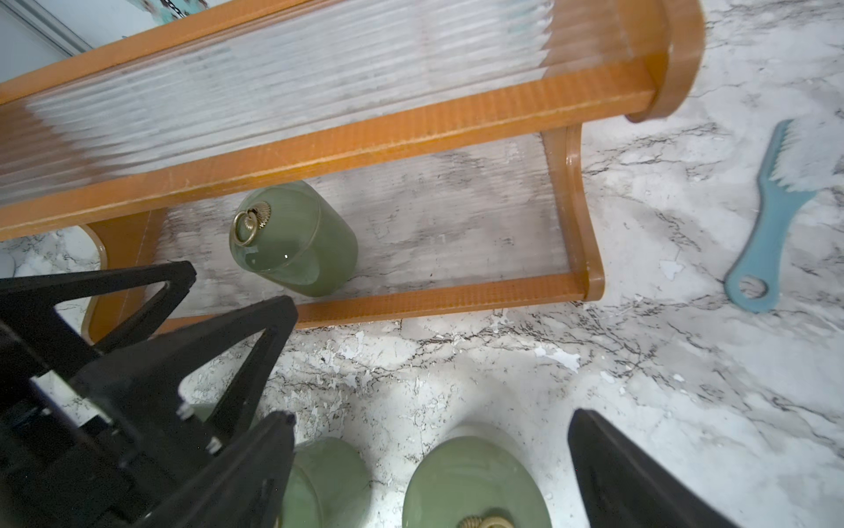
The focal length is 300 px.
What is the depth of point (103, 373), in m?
0.089
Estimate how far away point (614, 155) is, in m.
0.273
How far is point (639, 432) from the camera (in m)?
0.205
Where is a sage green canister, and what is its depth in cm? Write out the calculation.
Pixel: (291, 239)
Opposite edges: (277, 282), (316, 193)
Size in pixels = sqrt((316 - 277)^2 + (282 - 193)^2) = 97 px
Real size ≈ 6.8 cm
Depth = focal length * real size / size in pixels = 300 * 6.8 / 97 = 21.0 cm
